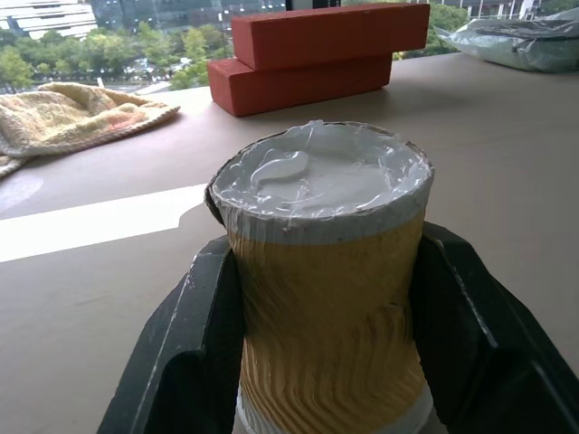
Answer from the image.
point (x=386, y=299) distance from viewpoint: 7.6 centimetres
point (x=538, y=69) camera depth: 50.3 centimetres
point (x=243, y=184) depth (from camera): 8.7 centimetres
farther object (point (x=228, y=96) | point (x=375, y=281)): Point (x=228, y=96)
